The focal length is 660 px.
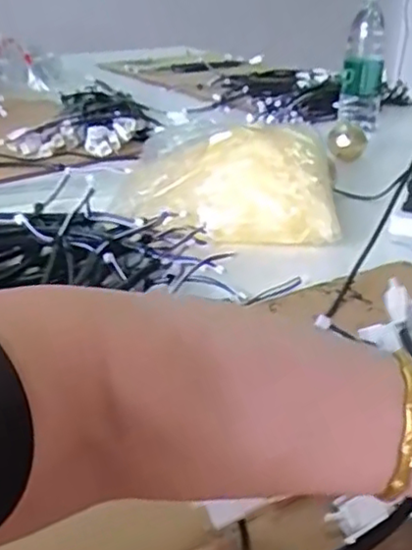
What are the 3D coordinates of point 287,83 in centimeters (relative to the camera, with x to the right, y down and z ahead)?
(19.8, -46.1, 161.8)

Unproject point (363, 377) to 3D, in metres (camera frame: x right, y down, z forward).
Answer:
(0.059, 0.039, 0.250)

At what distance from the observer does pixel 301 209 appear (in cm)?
68.7

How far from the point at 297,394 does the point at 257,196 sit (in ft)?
1.487

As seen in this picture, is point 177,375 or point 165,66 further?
point 165,66

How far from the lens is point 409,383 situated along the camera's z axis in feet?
0.849

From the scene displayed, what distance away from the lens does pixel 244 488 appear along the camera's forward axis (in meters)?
0.251

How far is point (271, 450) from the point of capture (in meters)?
0.243

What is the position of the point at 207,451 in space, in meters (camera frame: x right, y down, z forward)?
(0.001, 0.064, 0.237)

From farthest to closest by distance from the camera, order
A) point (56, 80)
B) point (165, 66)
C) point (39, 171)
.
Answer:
point (165, 66)
point (56, 80)
point (39, 171)

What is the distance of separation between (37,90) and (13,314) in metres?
1.252

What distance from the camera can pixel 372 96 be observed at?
1.164 metres

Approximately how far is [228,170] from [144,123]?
41.3 cm

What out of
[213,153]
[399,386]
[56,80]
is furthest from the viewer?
[56,80]

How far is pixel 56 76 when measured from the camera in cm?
159.7

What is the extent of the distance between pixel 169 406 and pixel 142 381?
0.013 meters

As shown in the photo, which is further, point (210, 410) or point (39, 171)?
point (39, 171)

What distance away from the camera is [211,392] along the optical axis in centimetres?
22.9

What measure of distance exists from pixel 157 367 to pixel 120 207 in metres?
0.516

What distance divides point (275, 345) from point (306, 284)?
37.0 cm

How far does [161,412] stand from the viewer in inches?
8.89

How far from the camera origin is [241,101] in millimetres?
1342

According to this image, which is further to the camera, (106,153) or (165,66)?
(165,66)
